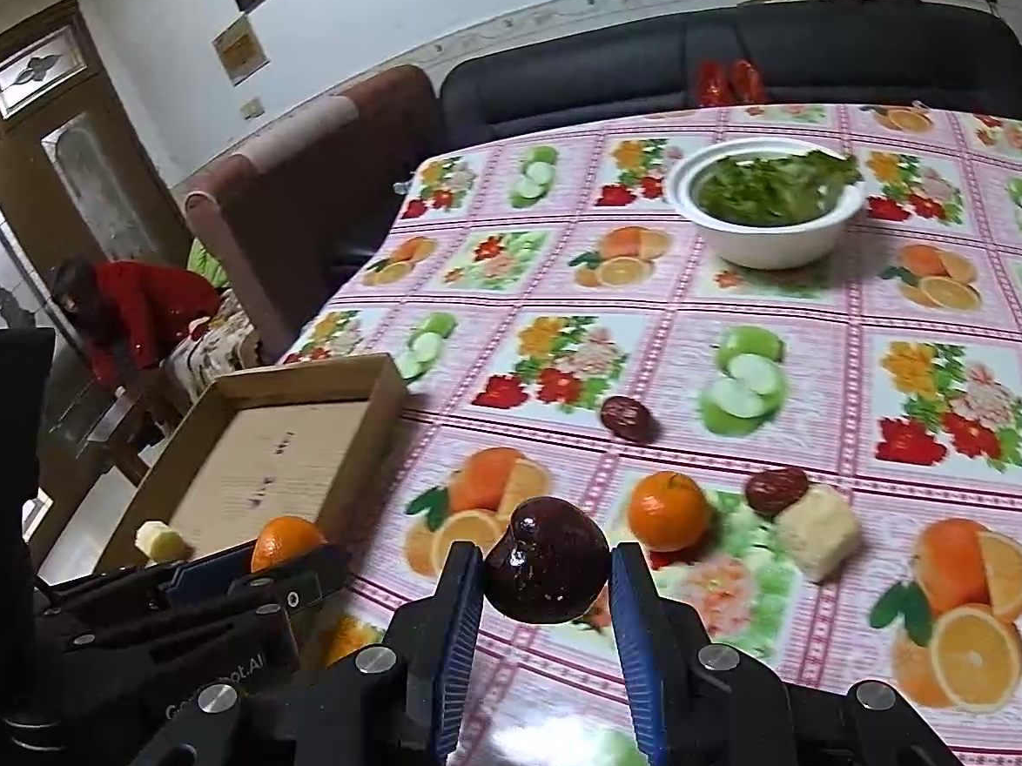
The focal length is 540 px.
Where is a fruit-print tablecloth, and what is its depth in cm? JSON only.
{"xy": [964, 431], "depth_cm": 21.8}
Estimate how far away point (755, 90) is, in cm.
103.1
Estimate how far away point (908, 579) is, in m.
0.18
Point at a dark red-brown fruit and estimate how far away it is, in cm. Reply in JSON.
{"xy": [547, 570], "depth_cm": 11.9}
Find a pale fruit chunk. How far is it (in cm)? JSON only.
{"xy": [817, 531], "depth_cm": 19.3}
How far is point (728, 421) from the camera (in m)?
0.28
